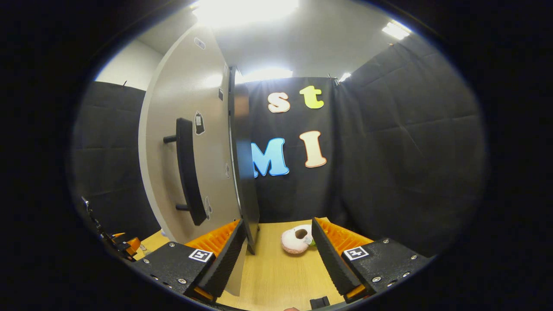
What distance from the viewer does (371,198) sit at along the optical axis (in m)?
0.636

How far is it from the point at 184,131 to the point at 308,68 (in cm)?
278.3

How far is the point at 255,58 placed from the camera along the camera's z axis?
5.583 feet

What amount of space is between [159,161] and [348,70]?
10.006ft

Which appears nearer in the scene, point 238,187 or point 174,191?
point 174,191

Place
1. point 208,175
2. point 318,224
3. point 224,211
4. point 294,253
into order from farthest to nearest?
point 294,253, point 224,211, point 208,175, point 318,224

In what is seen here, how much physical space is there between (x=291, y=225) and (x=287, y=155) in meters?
0.543

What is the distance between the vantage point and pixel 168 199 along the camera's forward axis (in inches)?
4.61

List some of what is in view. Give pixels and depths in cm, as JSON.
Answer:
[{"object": "open door", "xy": [190, 164], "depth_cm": 13.5}]

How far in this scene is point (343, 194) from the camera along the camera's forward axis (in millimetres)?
861

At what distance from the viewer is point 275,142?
0.959 meters

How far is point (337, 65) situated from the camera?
1773mm

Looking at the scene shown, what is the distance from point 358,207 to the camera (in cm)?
72.0

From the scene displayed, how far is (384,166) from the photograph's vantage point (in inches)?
22.71

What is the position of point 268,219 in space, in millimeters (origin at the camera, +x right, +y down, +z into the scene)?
(-63, 506, 925)

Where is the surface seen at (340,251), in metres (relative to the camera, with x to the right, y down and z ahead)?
(0.050, 0.082, 0.075)

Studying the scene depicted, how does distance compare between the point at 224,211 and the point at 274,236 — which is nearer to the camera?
the point at 224,211

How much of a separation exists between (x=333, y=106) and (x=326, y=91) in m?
0.184
